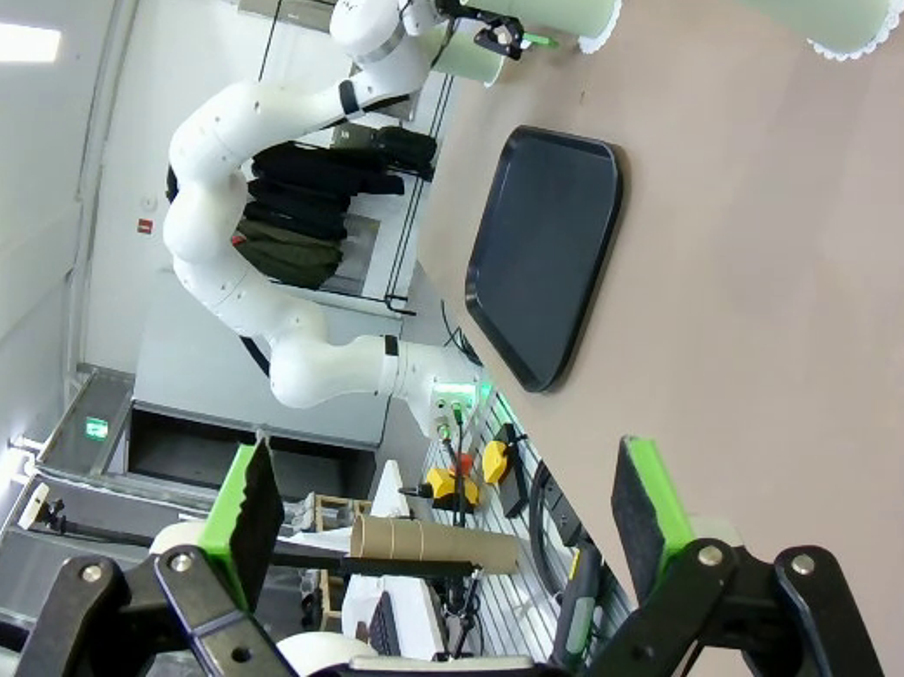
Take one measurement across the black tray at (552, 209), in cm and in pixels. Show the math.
Physical size ≈ 26.4 cm
Edge pixels: (506, 361), (574, 137)
Apparent size = √((574 - 506)² + (361 - 137)²) = 234 px
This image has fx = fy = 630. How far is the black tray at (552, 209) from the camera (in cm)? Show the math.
Depth = focal length × physical size / apparent size = 630 × 26.4 / 234 = 71.1 cm
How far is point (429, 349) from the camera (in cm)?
116.8
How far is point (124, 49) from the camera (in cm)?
390.8
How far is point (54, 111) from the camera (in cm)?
319.1
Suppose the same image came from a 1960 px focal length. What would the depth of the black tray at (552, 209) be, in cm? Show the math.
Depth = focal length × physical size / apparent size = 1960 × 26.4 / 234 = 221.1 cm
